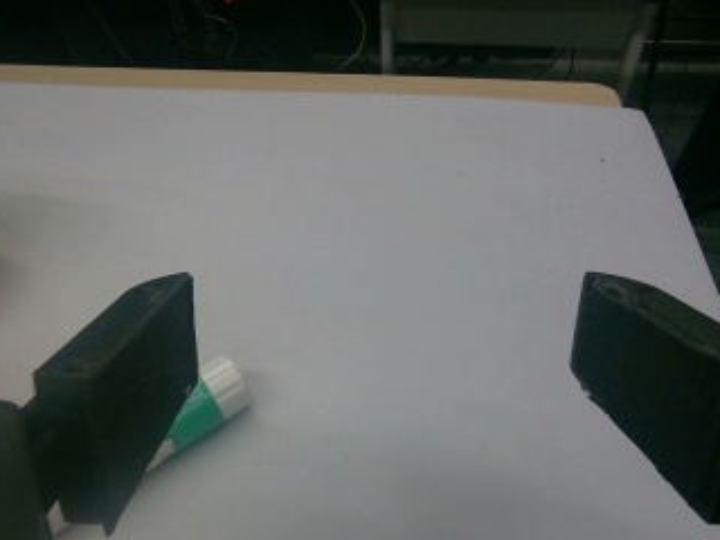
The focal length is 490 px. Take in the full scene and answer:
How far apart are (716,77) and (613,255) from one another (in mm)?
2056

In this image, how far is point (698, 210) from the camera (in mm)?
1193

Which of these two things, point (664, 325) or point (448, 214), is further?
point (448, 214)

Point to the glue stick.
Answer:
(205, 415)

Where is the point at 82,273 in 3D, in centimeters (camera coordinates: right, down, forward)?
(-16.7, 0.2, 28.5)

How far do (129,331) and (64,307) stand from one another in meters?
0.24

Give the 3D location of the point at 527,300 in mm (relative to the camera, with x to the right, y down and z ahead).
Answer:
(86, 16, 255)

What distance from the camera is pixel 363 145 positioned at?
0.38 metres

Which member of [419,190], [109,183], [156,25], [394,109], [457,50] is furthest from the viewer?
[457,50]

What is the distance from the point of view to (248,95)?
0.45 m

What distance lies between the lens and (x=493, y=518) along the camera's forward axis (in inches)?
7.11

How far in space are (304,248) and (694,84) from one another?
206.1 centimetres

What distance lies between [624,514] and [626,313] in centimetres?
13.8

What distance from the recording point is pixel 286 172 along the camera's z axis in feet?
1.16

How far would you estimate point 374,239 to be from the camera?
295mm

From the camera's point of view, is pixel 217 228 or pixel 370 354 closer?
pixel 370 354

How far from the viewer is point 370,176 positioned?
0.34m

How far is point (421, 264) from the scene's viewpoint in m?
0.28
